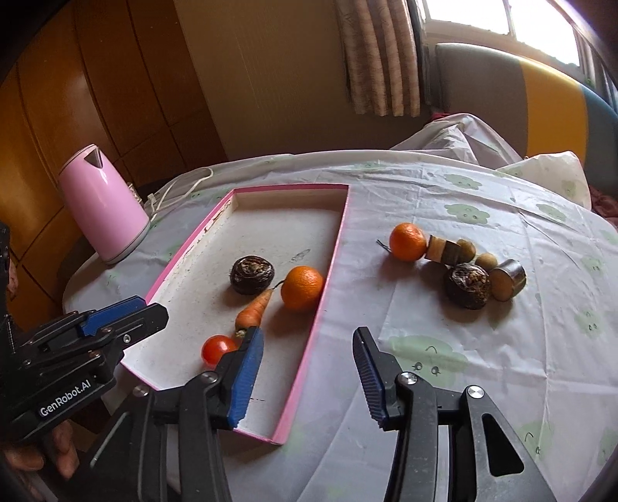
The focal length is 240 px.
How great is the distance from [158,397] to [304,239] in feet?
0.771

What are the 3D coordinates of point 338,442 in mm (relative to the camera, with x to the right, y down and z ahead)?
(21, 117, 129)

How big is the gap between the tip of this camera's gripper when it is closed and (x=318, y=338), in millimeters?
67

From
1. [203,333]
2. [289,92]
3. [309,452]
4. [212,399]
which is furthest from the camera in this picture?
[289,92]

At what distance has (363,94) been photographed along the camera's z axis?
81.1cm

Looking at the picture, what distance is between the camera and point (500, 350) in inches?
5.56

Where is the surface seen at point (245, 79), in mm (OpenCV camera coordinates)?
(-377, -1168, 1074)

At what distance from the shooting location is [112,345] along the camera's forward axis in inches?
3.48

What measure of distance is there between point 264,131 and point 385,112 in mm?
833

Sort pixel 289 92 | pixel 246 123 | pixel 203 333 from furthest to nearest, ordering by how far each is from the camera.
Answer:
pixel 246 123, pixel 289 92, pixel 203 333

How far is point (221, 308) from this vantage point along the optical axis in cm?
22.8

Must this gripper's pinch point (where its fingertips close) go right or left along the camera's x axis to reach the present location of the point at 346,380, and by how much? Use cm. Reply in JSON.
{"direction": "right", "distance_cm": 2.8}

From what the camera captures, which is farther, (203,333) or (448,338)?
(203,333)

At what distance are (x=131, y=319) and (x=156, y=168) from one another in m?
1.396

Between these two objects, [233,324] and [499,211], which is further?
[499,211]

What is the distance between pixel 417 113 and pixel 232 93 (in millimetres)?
1153

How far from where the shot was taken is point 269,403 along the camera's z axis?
6.19 inches

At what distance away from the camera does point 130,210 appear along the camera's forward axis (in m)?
0.364

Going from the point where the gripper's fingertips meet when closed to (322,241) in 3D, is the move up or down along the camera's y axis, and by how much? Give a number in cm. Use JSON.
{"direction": "up", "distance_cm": 6.8}

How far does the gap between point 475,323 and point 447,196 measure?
20.5cm

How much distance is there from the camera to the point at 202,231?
0.300 m

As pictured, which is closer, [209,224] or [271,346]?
[271,346]

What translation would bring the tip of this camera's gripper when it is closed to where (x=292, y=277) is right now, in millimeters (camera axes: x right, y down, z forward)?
(-13, -31, 64)

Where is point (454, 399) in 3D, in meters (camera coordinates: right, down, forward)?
(0.053, 0.047, 0.064)

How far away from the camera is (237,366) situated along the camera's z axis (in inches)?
3.30

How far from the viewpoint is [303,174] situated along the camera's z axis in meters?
0.387
